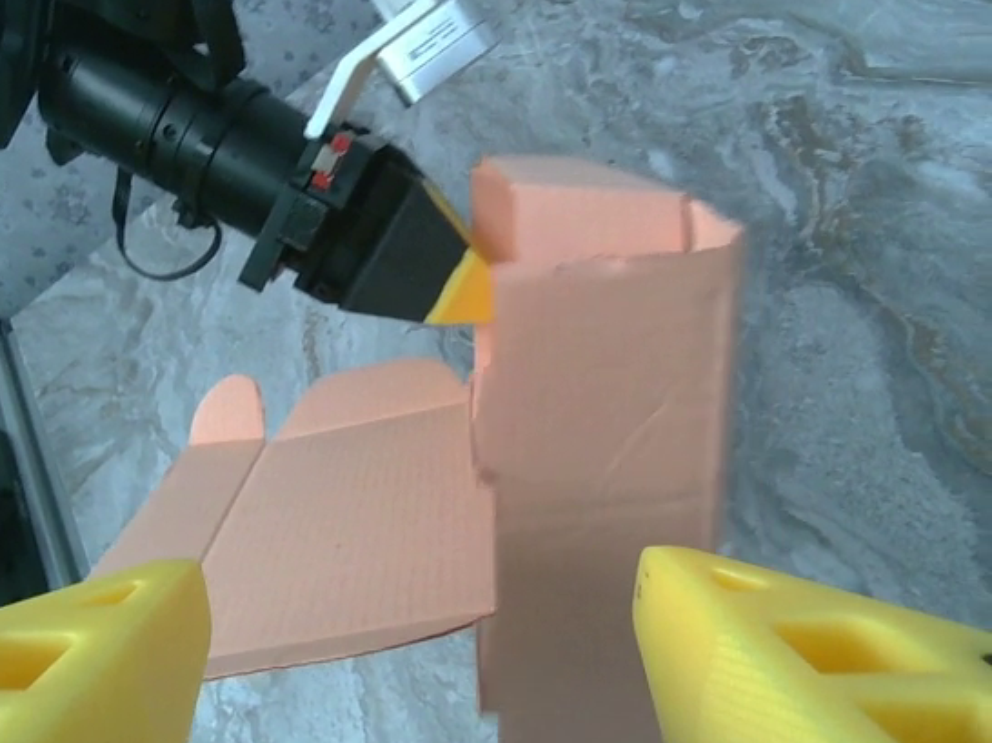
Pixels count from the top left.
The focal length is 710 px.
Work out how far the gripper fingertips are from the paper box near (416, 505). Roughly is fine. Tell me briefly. roughly 148 mm
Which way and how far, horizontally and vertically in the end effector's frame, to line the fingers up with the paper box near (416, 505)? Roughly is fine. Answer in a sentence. Shift 1 mm to the right and 88 mm down.
